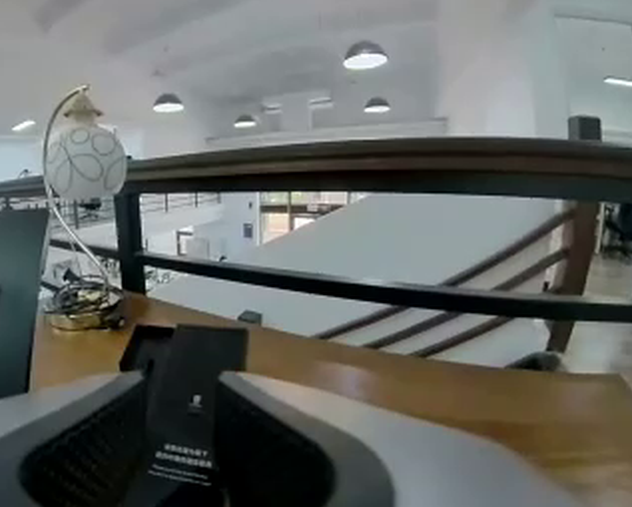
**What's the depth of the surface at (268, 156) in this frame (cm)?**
That's 59 cm.

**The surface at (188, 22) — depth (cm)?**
It's about 408 cm away.

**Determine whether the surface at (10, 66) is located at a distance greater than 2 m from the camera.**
Yes

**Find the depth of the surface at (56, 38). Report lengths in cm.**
It's 314 cm away.

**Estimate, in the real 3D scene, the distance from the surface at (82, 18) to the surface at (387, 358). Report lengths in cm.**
Straight line: 600 cm.

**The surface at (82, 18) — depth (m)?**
Roughly 3.07 m from the viewpoint.

